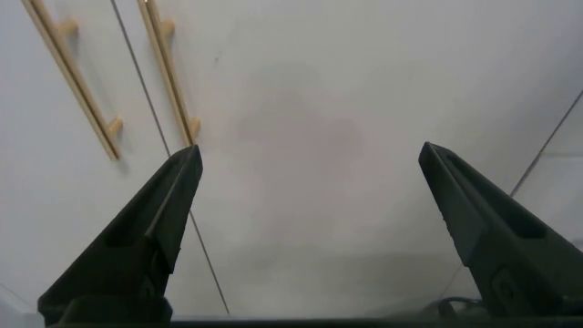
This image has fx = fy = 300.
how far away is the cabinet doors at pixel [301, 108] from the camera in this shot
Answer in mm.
Its depth is about 257 millimetres.
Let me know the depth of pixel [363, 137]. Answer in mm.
279 millimetres, roughly.
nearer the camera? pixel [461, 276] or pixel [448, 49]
Pixel [448, 49] is in front.
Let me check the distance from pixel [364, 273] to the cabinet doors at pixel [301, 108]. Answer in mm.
Just about 331 millimetres.
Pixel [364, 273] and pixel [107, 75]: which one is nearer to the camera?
Pixel [107, 75] is nearer.
